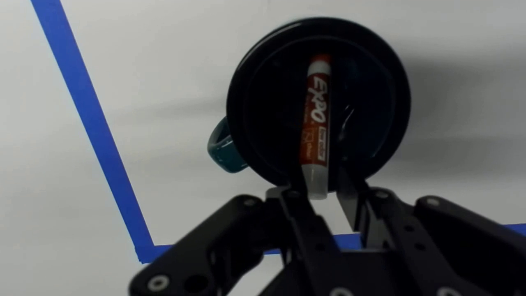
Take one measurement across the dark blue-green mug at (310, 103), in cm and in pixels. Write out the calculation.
Actual size ≈ 10.2 cm
Edges: (233, 75), (402, 138)
Apparent size = sqrt((402 - 233)^2 + (138 - 75)^2) = 180 px
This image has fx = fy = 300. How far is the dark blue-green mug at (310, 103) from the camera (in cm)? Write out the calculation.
Depth = focal length * actual size / apparent size = 300 * 10.2 / 180 = 17.0 cm
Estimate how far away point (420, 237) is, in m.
0.093
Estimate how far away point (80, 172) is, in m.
0.307
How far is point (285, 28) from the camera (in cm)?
14.9
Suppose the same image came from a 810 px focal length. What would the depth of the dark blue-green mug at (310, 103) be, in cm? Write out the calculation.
Depth = focal length * actual size / apparent size = 810 * 10.2 / 180 = 45.9 cm
